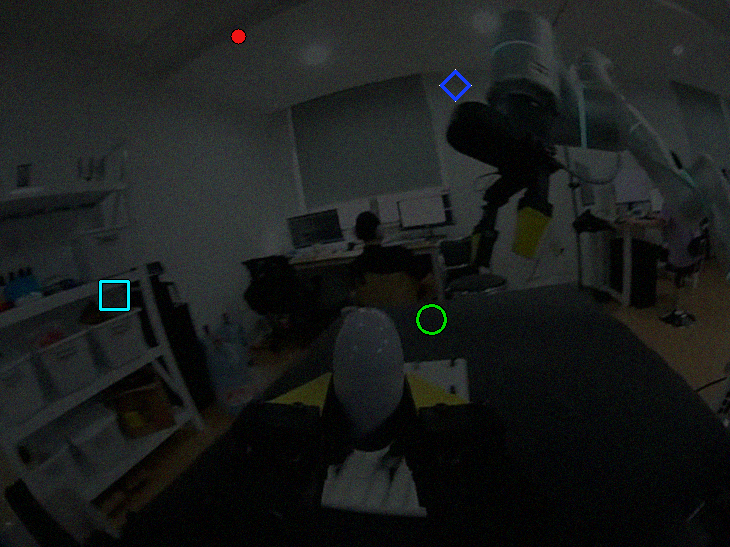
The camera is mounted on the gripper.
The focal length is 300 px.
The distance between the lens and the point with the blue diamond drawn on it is 253 cm.
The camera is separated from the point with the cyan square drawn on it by 136 cm.
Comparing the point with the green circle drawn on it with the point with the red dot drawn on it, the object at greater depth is the point with the red dot drawn on it.
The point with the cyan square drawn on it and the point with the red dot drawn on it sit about 193 cm from each other.
